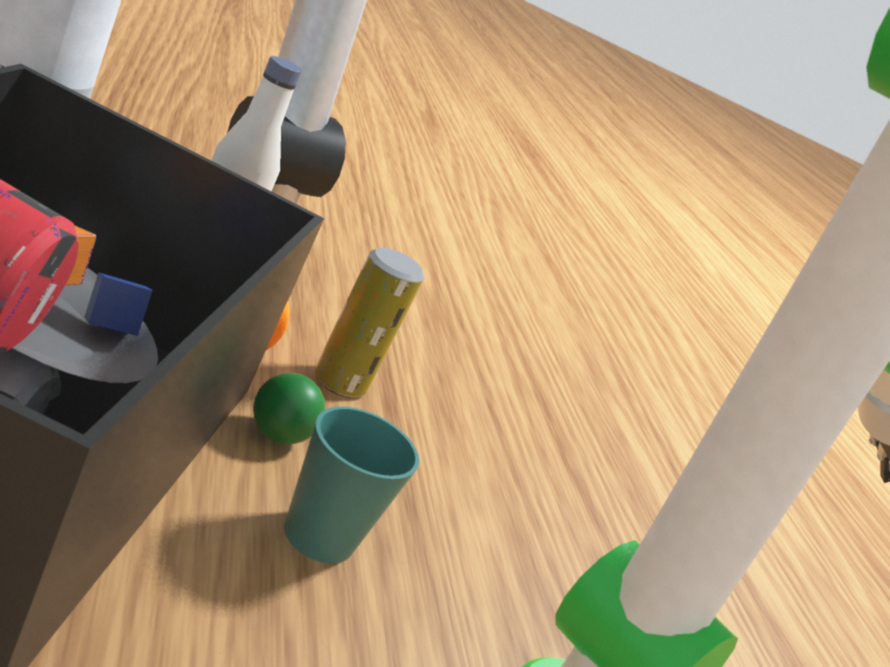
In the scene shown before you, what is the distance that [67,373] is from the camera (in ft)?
2.44

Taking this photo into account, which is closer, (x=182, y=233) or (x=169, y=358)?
(x=169, y=358)

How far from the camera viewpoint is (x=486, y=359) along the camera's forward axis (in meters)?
1.11

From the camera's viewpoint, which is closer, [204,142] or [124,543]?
[124,543]

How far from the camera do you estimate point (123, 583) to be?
1.963 feet

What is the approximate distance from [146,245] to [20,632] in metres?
0.39

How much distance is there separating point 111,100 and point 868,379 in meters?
1.07

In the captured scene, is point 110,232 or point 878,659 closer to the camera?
point 110,232

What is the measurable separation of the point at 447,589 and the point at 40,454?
37.7cm

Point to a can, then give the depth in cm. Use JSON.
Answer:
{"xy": [368, 322], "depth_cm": 86.3}

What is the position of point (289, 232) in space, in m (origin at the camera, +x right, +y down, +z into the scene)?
(-0.121, -0.079, 0.773)

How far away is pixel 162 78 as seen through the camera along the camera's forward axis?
1.44 m

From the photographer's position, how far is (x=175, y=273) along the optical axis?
80.0 centimetres

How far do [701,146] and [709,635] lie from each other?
3066mm

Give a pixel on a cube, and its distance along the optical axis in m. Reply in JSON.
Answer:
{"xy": [117, 304], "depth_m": 0.666}

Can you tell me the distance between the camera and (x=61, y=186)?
31.01 inches

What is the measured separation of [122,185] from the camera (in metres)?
0.78

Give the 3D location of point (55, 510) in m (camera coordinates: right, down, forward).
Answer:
(-0.171, 0.078, 0.436)

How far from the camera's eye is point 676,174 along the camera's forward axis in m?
2.71
